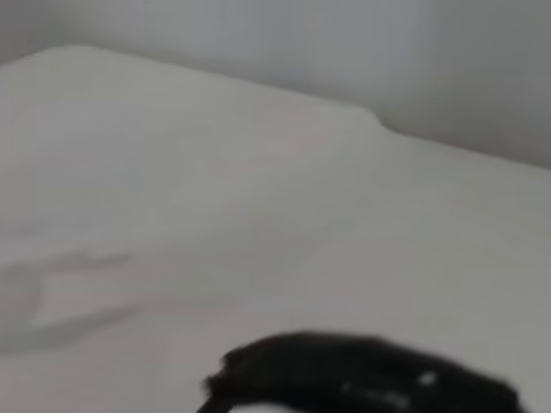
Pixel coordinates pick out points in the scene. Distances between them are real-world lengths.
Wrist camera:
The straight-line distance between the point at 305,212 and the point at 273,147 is 0.11 m.
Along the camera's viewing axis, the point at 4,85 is 0.96 m out.
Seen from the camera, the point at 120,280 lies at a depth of 0.57 m.
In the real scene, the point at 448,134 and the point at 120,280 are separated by 0.26 m, point to point.
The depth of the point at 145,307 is 0.54 m.
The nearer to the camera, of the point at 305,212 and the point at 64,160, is the point at 305,212.
